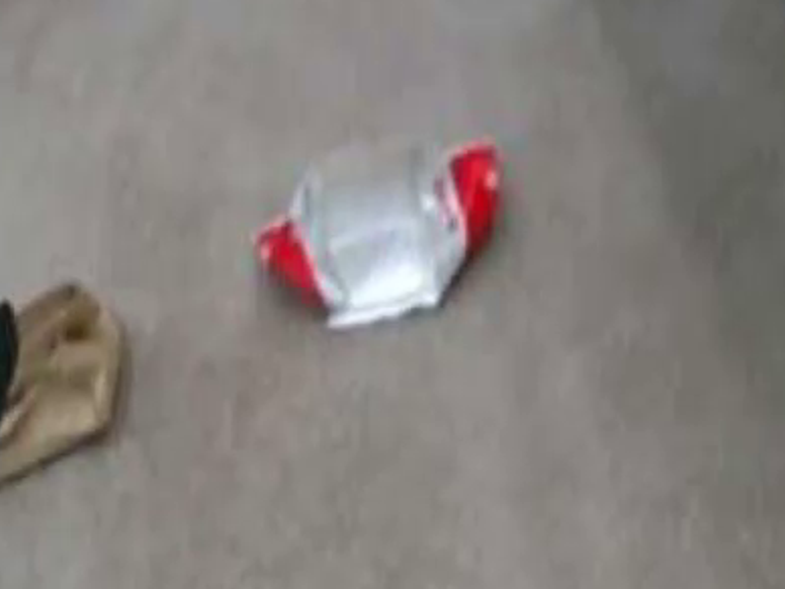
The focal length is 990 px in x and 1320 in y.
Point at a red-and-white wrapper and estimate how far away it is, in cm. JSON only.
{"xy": [381, 231], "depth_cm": 59.9}
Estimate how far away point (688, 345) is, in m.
0.54
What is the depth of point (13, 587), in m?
0.55
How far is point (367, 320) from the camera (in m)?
0.60
